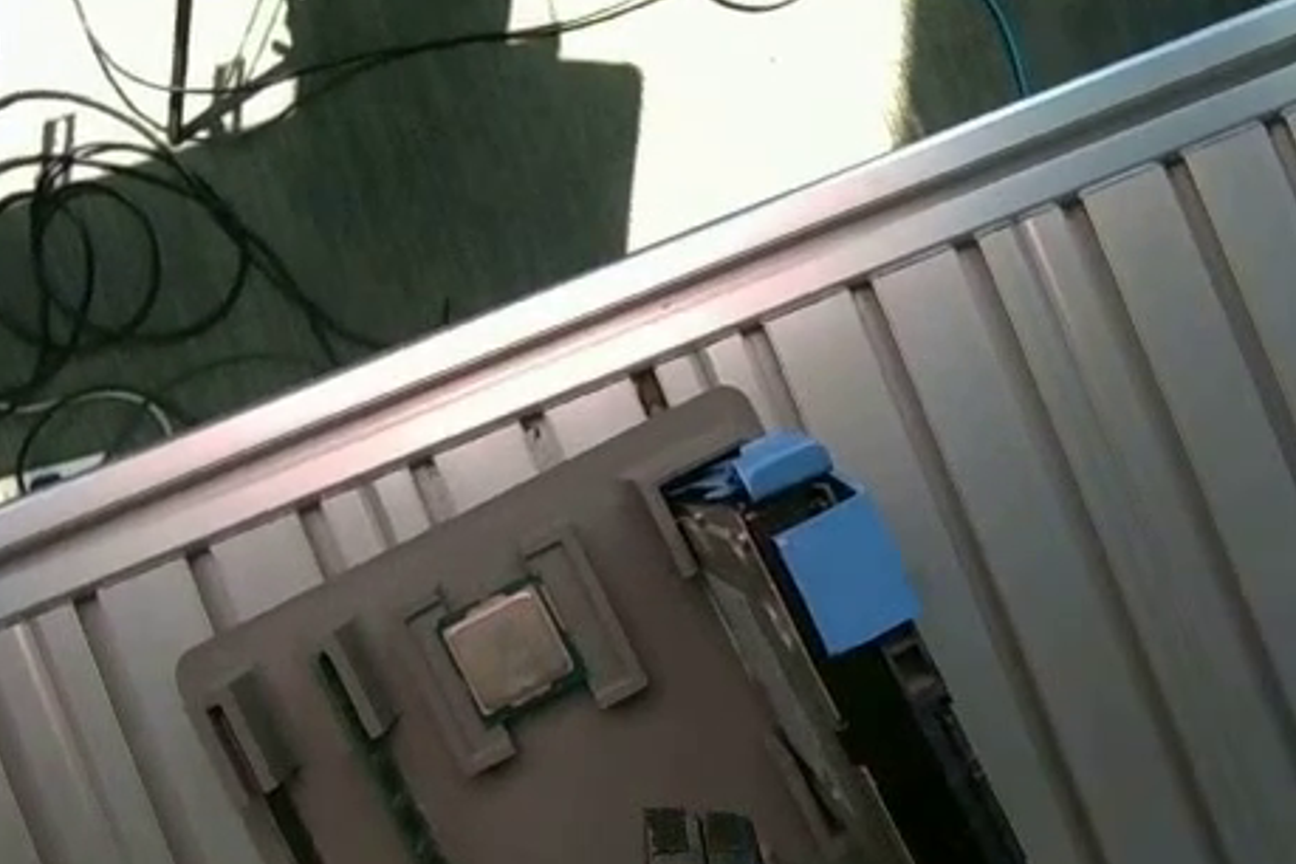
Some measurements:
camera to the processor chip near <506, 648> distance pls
Roughly 13.8 in from the viewpoint.

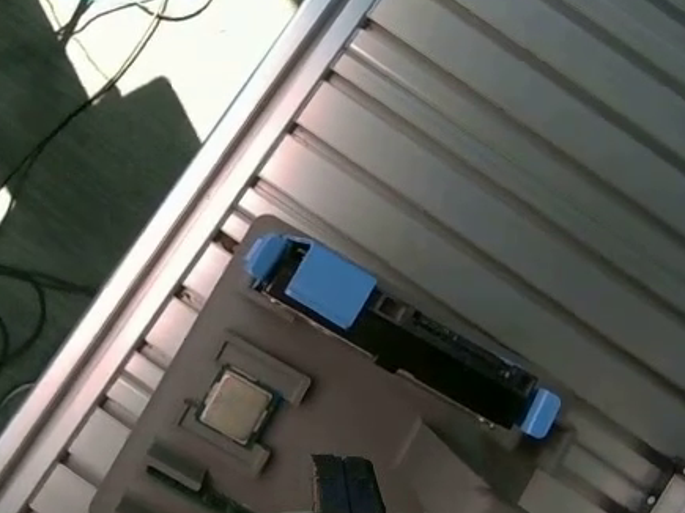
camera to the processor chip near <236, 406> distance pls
Roughly 13.8 in from the viewpoint.

